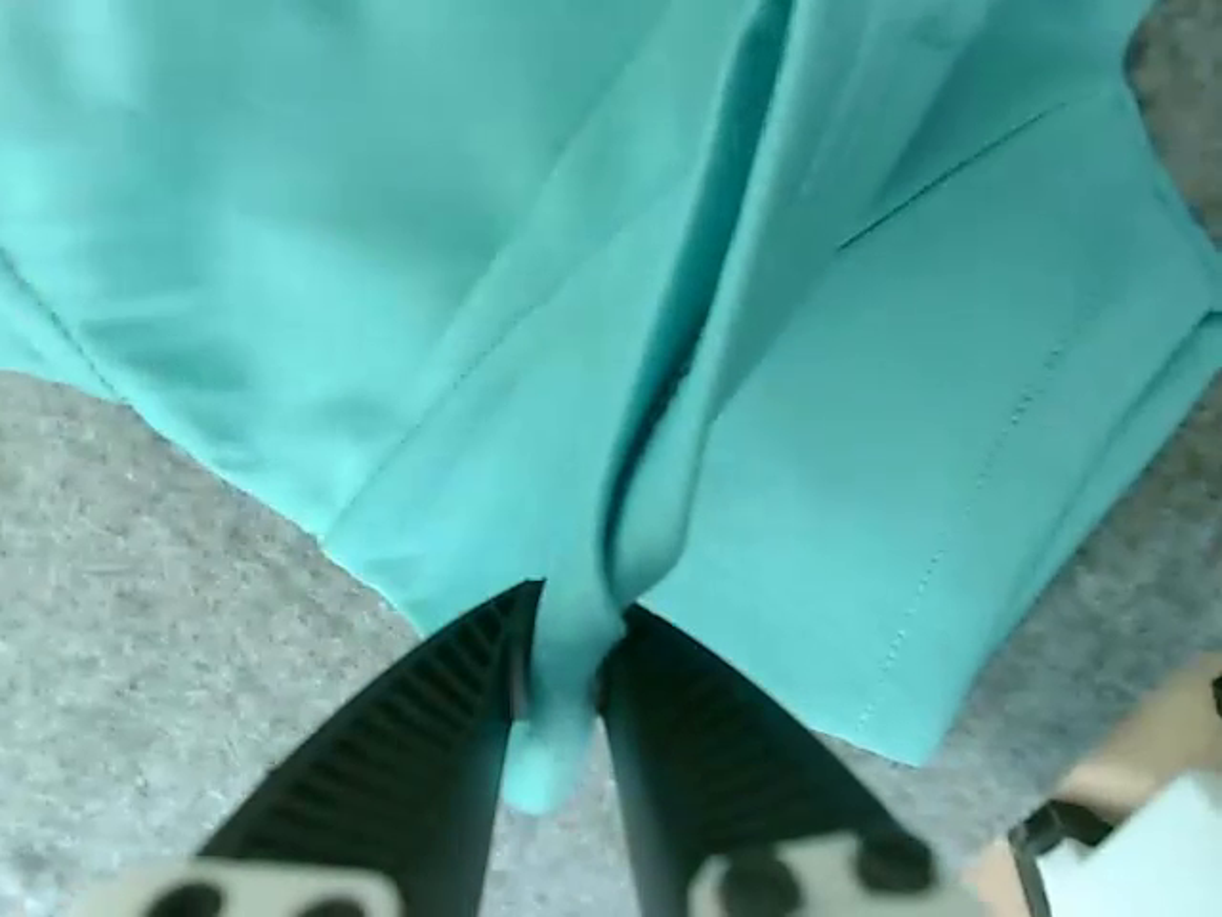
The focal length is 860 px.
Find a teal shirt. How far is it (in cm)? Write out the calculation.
Position in the image: (802, 287)
Edge pixels: (132, 407), (1188, 407)
Size in the image = 1188 - 132 = 1056 px
Actual size ≈ 20.1 cm
Depth = focal length × actual size / size in the image = 860 × 20.1 / 1056 = 16.4 cm
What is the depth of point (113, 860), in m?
0.23
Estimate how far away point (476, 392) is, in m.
0.16
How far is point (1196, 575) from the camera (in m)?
0.17
